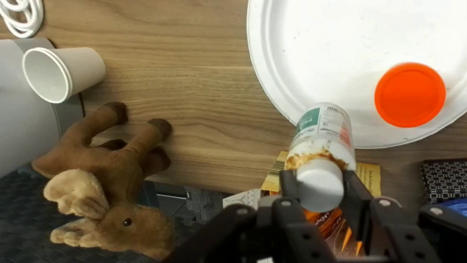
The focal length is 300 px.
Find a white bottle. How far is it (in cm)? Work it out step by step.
Position in the image: (321, 155)
Opposite edges: (290, 147), (355, 168)
Size in pixels = sqrt((355 - 290)^2 + (168 - 147)^2) = 68 px
Real size ≈ 3.9 cm
Distance = focal length * real size / size in pixels = 300 * 3.9 / 68 = 17.2 cm
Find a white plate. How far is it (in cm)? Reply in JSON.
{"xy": [326, 44], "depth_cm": 28.8}
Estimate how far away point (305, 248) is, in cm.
9.1
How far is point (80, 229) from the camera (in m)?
0.296
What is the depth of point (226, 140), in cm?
37.8
